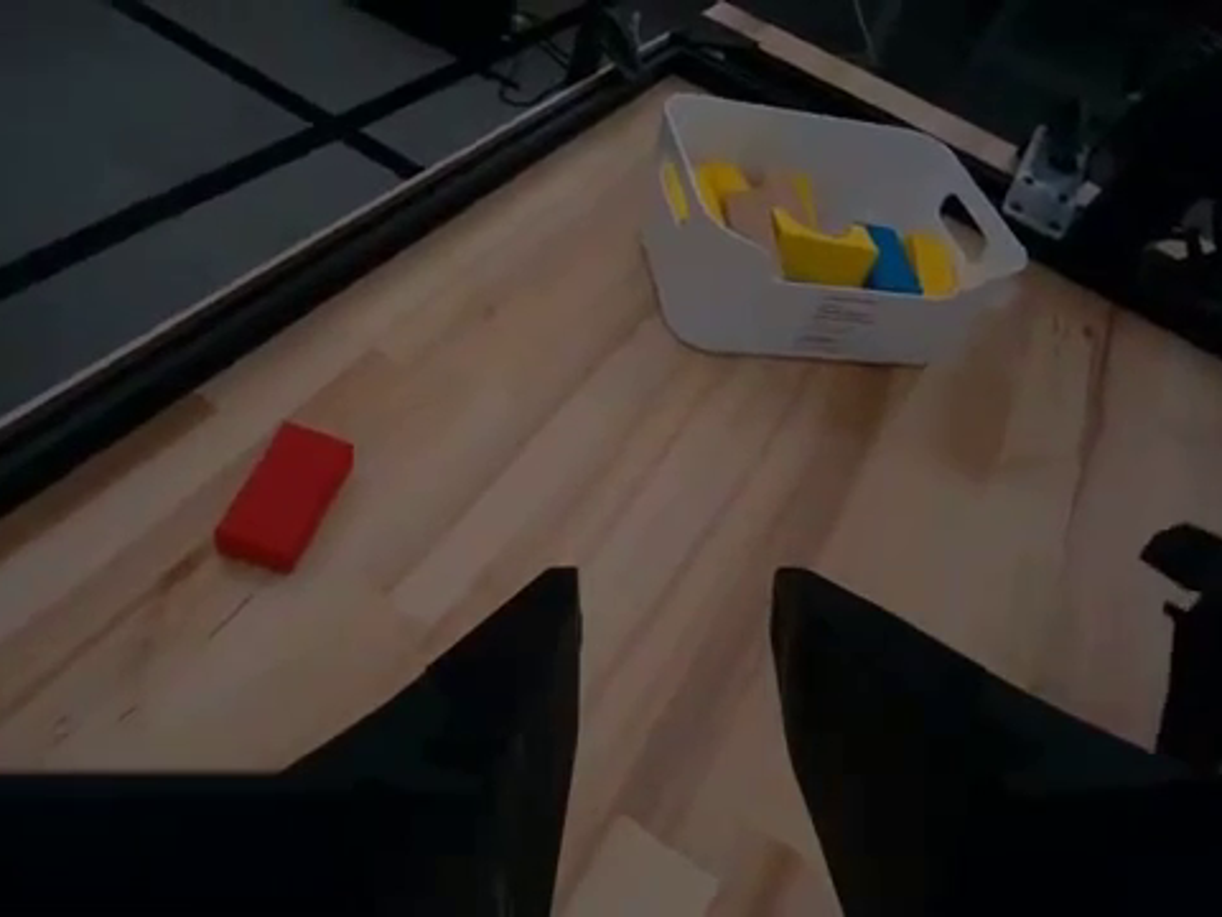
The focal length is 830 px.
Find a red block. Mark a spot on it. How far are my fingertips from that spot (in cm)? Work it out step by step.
Where the fingertips would meet: pixel (680, 611), depth ≈ 11.0 cm
Red block: pixel (283, 492), depth ≈ 32.9 cm
Ahead = object depth − fingertip depth = 32.9 − 11.0 = 21.9 cm
Right of the fingertips ≈ -13.8 cm
Down from the fingertips ≈ -0.9 cm
Straight-line distance = √(ahead² + right² + down²) = √(21.9² + (-13.8)² + (-0.9)²) = 25.9 cm
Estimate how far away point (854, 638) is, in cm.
8.3
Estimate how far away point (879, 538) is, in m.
0.41
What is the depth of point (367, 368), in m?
0.40
